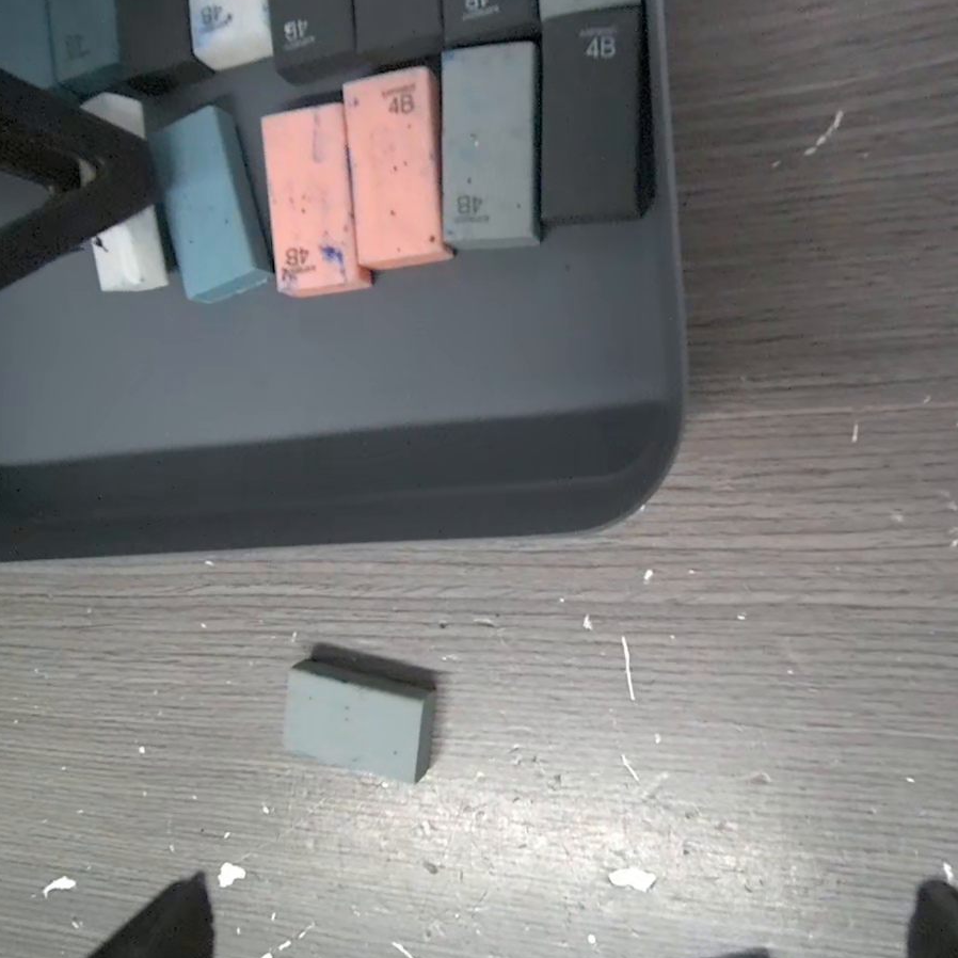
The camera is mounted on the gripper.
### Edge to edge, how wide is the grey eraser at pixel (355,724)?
~28 mm

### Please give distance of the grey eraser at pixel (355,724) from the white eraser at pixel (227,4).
~194 mm

